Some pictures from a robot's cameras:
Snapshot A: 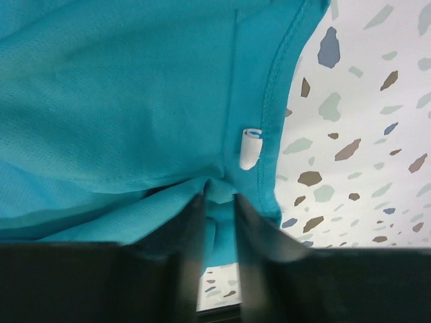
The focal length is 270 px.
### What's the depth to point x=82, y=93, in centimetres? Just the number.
12.8

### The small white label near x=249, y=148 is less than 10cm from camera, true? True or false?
false

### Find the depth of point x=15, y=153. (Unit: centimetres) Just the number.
13.2

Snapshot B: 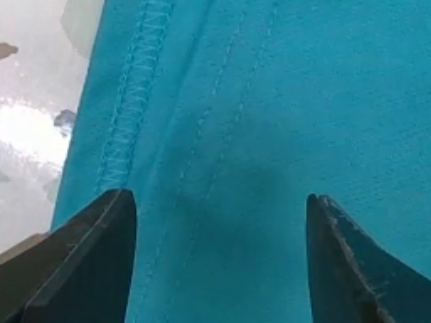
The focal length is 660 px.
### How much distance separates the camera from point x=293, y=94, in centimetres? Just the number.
16.8

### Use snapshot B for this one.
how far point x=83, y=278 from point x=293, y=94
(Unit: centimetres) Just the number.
8.4

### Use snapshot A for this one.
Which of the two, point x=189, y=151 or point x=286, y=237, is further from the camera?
point x=189, y=151

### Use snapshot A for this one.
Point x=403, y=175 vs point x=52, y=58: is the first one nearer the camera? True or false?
false

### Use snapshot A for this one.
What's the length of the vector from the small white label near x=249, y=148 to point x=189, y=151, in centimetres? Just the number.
3.8

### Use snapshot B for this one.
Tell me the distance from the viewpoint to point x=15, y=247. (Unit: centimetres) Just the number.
18.7

